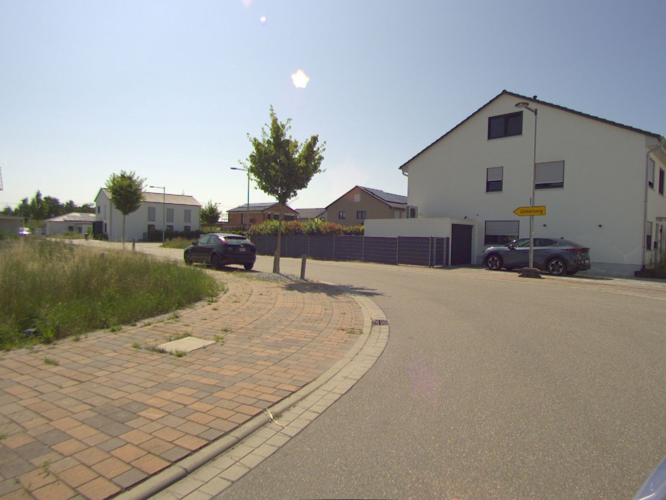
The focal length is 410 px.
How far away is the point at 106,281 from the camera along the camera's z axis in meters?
7.40

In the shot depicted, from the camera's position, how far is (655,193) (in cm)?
1885

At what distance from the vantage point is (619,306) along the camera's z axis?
921 cm

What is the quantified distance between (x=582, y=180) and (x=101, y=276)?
20.2 meters

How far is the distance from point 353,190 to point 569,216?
49.2m

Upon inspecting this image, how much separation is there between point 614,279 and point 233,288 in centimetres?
1347

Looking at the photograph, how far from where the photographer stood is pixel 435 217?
71.3 feet

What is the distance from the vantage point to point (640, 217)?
1761 cm

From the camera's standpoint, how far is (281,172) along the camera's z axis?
47.8 feet

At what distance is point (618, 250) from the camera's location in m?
18.2

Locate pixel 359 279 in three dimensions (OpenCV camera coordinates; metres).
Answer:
(0.98, 1.02, 14.89)

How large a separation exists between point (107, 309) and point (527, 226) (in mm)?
20134

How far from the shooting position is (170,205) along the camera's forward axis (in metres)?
68.6

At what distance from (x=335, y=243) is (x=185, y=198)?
54544mm

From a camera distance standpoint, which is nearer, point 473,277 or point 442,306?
point 442,306

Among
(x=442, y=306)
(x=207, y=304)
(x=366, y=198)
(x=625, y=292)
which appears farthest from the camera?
(x=366, y=198)

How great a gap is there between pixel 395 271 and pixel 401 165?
11.3m

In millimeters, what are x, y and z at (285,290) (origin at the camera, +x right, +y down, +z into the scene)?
(-1260, 1043, 11186)

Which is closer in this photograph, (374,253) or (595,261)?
(595,261)

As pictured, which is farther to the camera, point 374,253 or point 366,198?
point 366,198

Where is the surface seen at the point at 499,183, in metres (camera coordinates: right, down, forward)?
(9.17, -3.51, 22.36)

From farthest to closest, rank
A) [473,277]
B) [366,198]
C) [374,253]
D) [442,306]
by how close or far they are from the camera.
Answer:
[366,198], [374,253], [473,277], [442,306]

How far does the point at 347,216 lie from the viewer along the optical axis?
68.3 m
